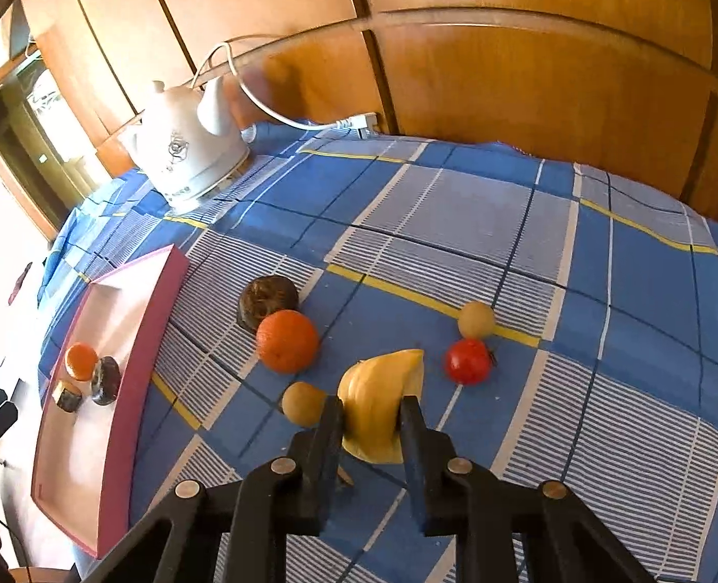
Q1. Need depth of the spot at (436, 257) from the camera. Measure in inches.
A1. Estimated at 9.0 inches.

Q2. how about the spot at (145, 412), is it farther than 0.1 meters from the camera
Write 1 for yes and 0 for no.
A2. 1

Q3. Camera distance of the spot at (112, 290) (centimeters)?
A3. Somewhere near 32.9 centimeters.

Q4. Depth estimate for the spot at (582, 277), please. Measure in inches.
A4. Roughly 7.3 inches.

